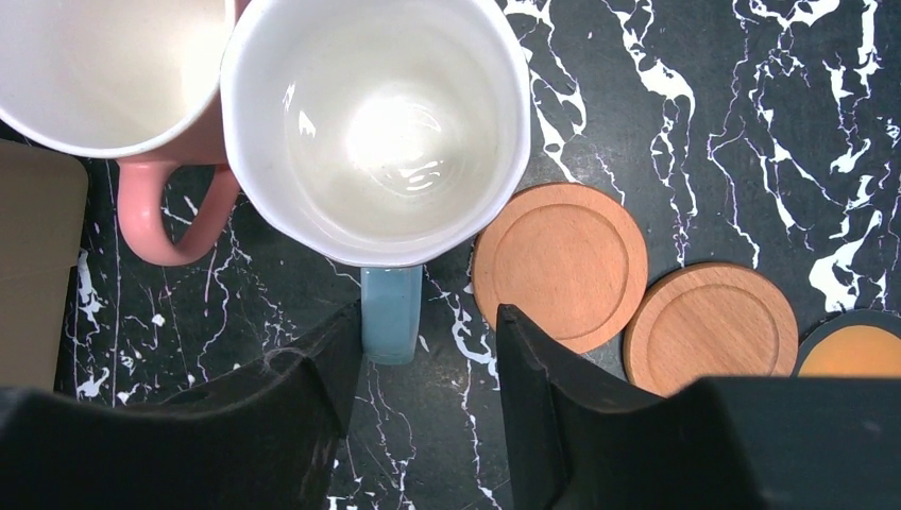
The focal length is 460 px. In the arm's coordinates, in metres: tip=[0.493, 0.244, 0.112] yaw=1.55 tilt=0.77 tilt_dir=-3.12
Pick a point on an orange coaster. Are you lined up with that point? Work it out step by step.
Orange coaster: at (561, 254)
Spot straight below the gripper: (441, 275)
Gap right in the image ~ 0.062 m
Gap up in the image ~ 0.011 m
Image right, in the arm's axes = (cos(yaw), sin(yaw)) = (cos(1.55), sin(1.55)) = (0.021, 1.000)
Image up, in the arm's axes = (-sin(yaw), cos(yaw)) = (-1.000, 0.021)
Move = gap right * image right + gap up * image up = 0.062 * (0.021, 1.000) + 0.011 * (-1.000, 0.021) = (-0.010, 0.062) m
Goal = tip + move = (0.493, 0.244) + (-0.010, 0.062) = (0.483, 0.306) m
Distance to move = sqrt((-0.010)**2 + 0.062**2) = 0.063 m
Lined up (within 0.02 m)? 0.063 >= 0.02, so no
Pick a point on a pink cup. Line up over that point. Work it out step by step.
Pink cup: at (111, 63)
Spot straight below the gripper: (441, 275)
Gap right in the image ~ -0.113 m
Gap up in the image ~ 0.086 m
Image right, in the arm's axes = (cos(yaw), sin(yaw)) = (cos(1.55), sin(1.55)) = (0.021, 1.000)
Image up, in the arm's axes = (-sin(yaw), cos(yaw)) = (-1.000, 0.021)
Move = gap right * image right + gap up * image up = -0.113 * (0.021, 1.000) + 0.086 * (-1.000, 0.021) = (-0.088, -0.111) m
Goal = tip + move = (0.493, 0.244) + (-0.088, -0.111) = (0.405, 0.133) m
Distance to move = sqrt((-0.088)**2 + (-0.111)**2) = 0.142 m
Already lined up (within 0.02 m)? 0.142 >= 0.02, so no
